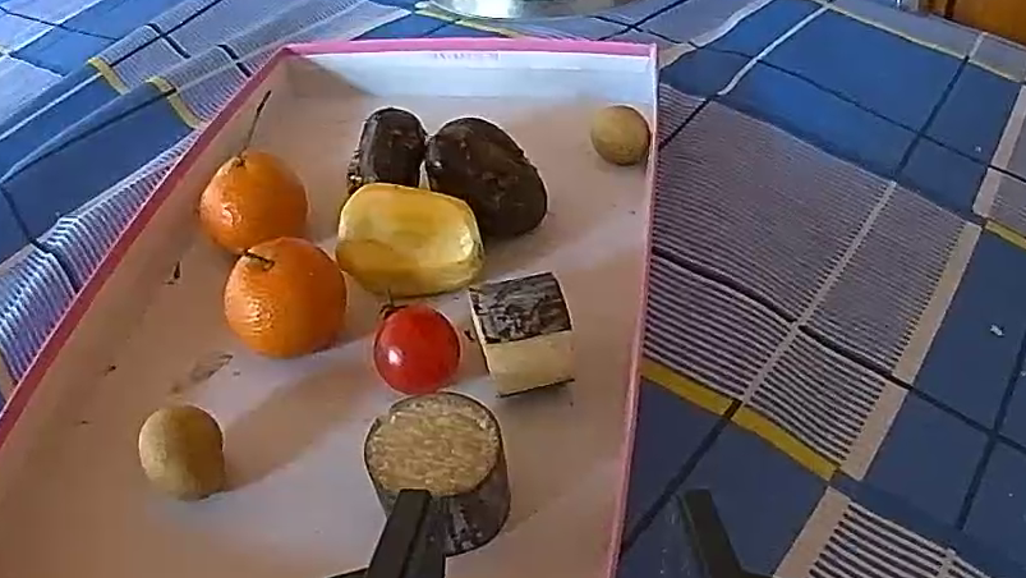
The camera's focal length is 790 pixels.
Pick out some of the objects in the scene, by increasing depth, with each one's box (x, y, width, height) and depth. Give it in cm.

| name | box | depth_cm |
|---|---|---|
| cut vegetable chunk | [364, 393, 146, 161] | 19.1 |
| small brown round fruit | [138, 404, 89, 96] | 19.9 |
| cut vegetable chunk | [470, 272, 104, 123] | 21.6 |
| red tomato | [372, 304, 89, 90] | 22.6 |
| orange fruit | [224, 237, 124, 121] | 22.9 |
| yellow fruit | [336, 183, 147, 114] | 25.3 |
| dark brown fruit | [425, 118, 122, 122] | 27.0 |
| orange fruit | [198, 150, 110, 102] | 27.1 |
| dark brown fruit | [348, 107, 79, 86] | 27.2 |
| small brown round fruit | [589, 105, 63, 61] | 31.3 |

